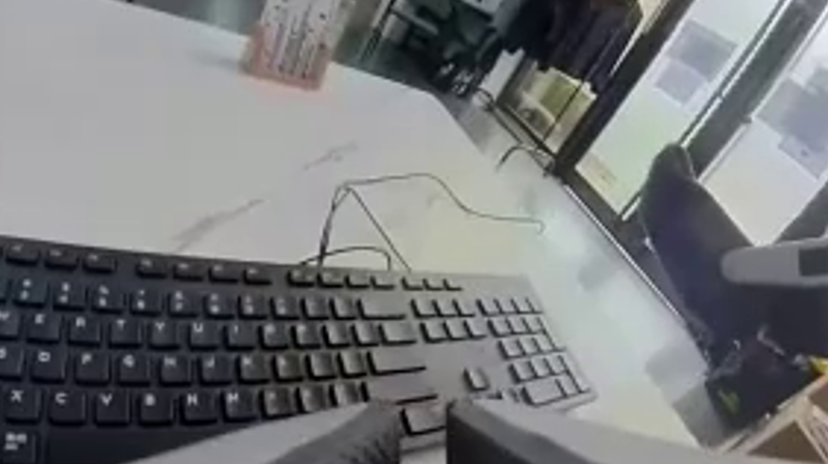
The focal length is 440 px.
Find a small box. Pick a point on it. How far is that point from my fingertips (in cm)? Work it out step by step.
Where the fingertips would meet: pixel (449, 388), depth: about 11.0 cm
Small box: pixel (286, 33), depth: about 50.7 cm
Ahead = object depth - fingertip depth = 50.7 - 11.0 = 39.7 cm
Right of the fingertips: about -16.8 cm
Down from the fingertips: about -23.8 cm
Straight-line distance = sqrt(ahead^2 + right^2 + down^2) = sqrt(39.7^2 + (-16.8)^2 + (-23.8)^2) = 49.2 cm
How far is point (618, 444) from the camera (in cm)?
7.1
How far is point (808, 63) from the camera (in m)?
1.985
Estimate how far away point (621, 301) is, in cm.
226.0
